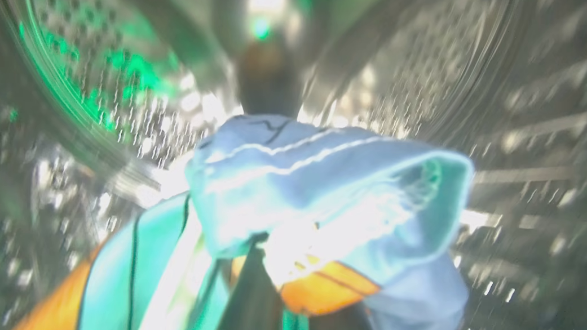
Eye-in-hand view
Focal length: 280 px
Relative to the camera, the spot at pixel (65, 110) sits at a depth of 11.7 inches.
Of the spot at pixel (317, 107) and the spot at pixel (489, 286), the shallower in depth is the spot at pixel (489, 286).
Comparing how far the spot at pixel (481, 268) and the spot at pixel (253, 87) are from the camera, the nearer is the spot at pixel (481, 268).
Measured in 3D, the distance from the spot at pixel (253, 87) to the spot at pixel (242, 3) is 3.2 inches.
Between the spot at pixel (242, 3) and the spot at pixel (394, 102), the one lying at greater depth is the spot at pixel (394, 102).
